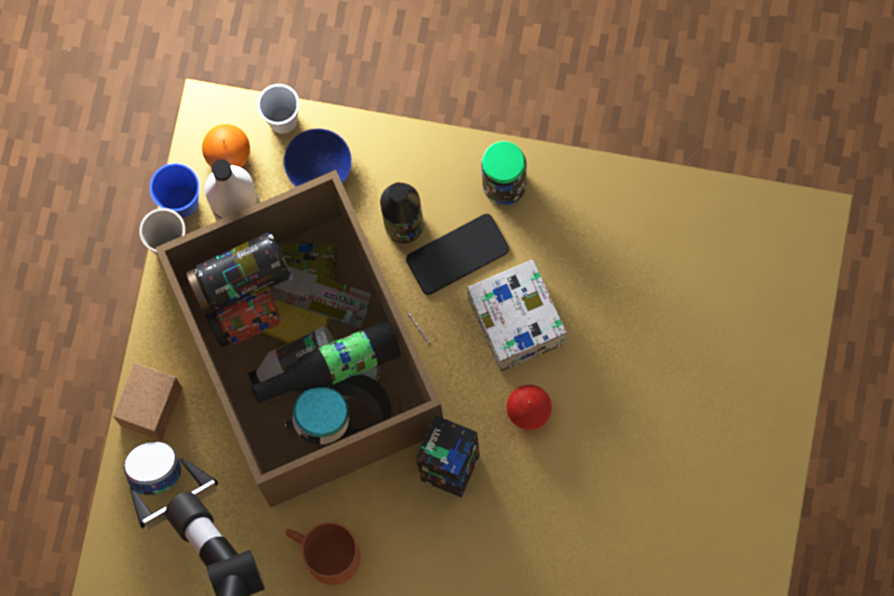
Q1. Along the viewing direction, how far away is the mug at pixel 329,552?
A) 4.23 meters
B) 8.11 meters
A1. A

Q2. what's the real distance the mug at pixel 329,552 to the cup at pixel 161,228
A) 0.96 meters
B) 0.58 meters
C) 2.60 meters
D) 1.58 meters
A2. B

Q3. How far off is pixel 250,398 from whoever took this picture?
A) 8.33 meters
B) 4.30 meters
A3. B

Q4. Pixel 531,128 vs the cup at pixel 161,228, which is nearer the lens?
A) the cup at pixel 161,228
B) pixel 531,128
A4. A

